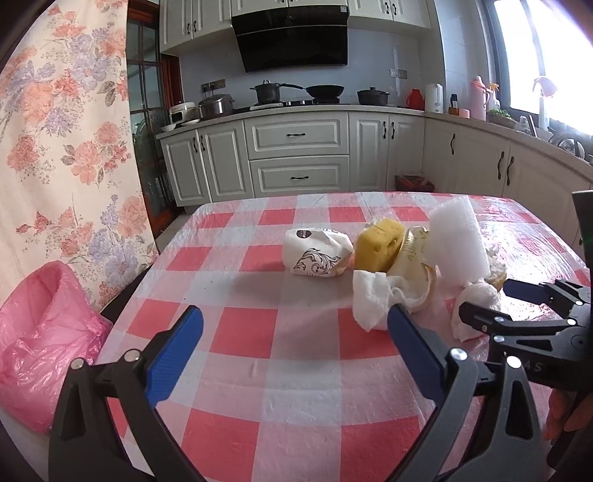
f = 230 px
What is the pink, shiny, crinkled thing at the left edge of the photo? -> A plastic bag
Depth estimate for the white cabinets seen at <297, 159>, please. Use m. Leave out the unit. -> 1.58
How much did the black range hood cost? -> Can't tell from the photo
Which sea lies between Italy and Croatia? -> The Adriatic Sea
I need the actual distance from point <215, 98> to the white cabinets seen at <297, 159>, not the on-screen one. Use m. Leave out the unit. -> 0.85
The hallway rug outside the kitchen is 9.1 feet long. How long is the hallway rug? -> The hallway rug is 9.1 feet long.
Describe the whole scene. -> A table with a red and white checked cover stands in a kitchen, with crumpled wrappers, a yellow item and a white block on it. Black gripper arms with blue pads reach in from the front. Behind the table are pale cabinets, a counter with pots and pans, and a window on the right, while a floral curtain hangs on the left.
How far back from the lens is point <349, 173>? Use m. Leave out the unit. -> 1.59
